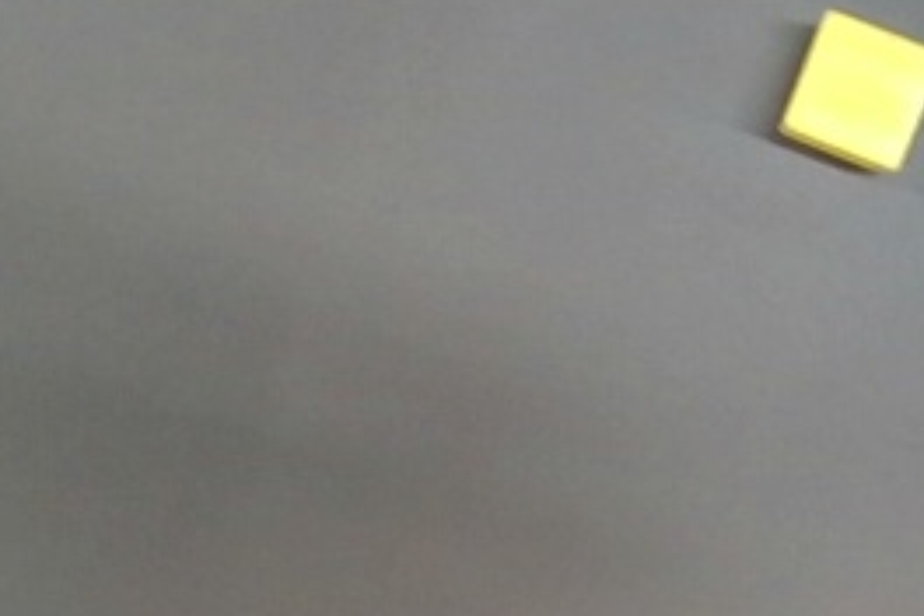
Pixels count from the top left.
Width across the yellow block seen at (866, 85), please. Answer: 0.049 metres
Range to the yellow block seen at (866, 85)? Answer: 0.528 metres
